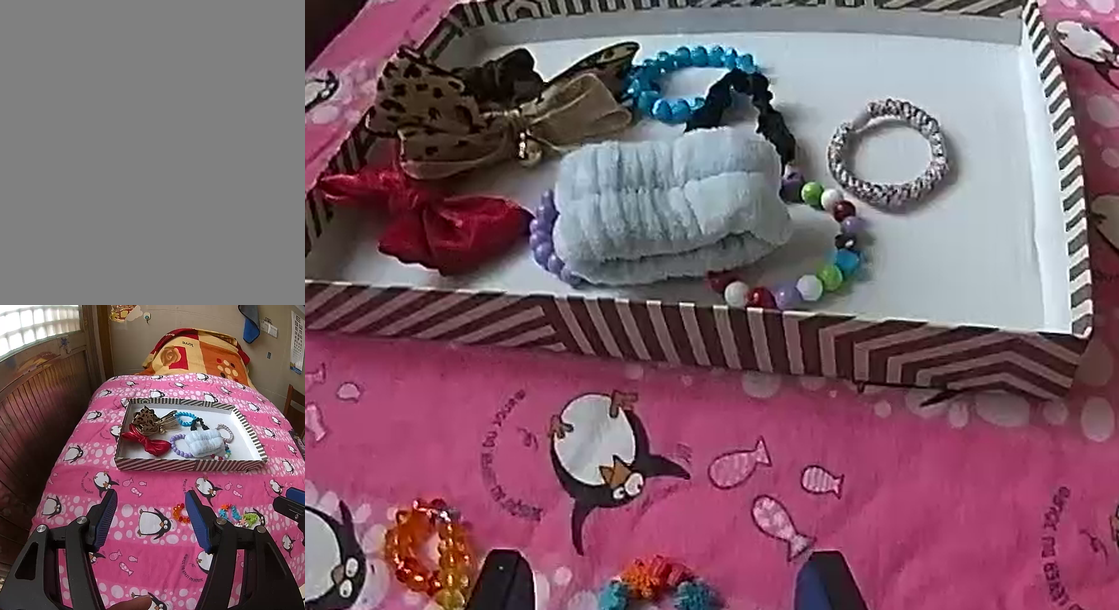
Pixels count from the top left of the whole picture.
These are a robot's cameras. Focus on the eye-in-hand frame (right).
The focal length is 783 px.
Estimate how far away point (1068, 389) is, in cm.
24.1
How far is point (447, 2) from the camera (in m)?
0.482
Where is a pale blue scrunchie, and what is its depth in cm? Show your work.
Pixel: (661, 216)
Endpoints: (553, 224), (780, 191)
Apparent size = √((780 − 553)² + (224 − 191)²) = 229 px
Physical size ≈ 8.1 cm
Distance from the camera = focal length × physical size / apparent size = 783 × 8.1 / 229 = 27.7 cm
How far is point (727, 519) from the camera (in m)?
0.243
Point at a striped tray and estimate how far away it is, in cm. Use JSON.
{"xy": [681, 337], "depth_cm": 26.2}
